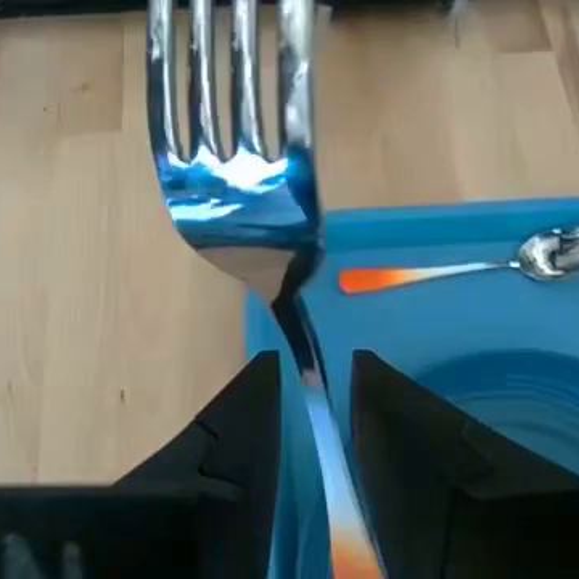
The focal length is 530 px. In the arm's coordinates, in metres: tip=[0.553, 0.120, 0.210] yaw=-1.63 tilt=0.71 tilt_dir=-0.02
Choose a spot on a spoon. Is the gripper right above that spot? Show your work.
Spoon: at (558, 251)
Spot straight below the gripper: (303, 444)
Offset right in the image ≈ 0.160 m
Offset up in the image ≈ 0.113 m
Image right, in the arm's axes = (cos(yaw), sin(yaw)) = (cos(-1.63), sin(-1.63)) = (-0.059, -0.998)
Image up, in the arm's axes = (-sin(yaw), cos(yaw)) = (0.998, -0.059)
Move = offset right * image right + offset up * image up = 0.160 * (-0.059, -0.998) + 0.113 * (0.998, -0.059) = (0.103, -0.166) m
Target = tip + move = (0.553, 0.120) + (0.103, -0.166) = (0.656, -0.046) m
Distance to move = sqrt(0.103^2 + (-0.166)^2) = 0.195 m
Lined up (within 0.02 m)? 0.195 >= 0.02, so no
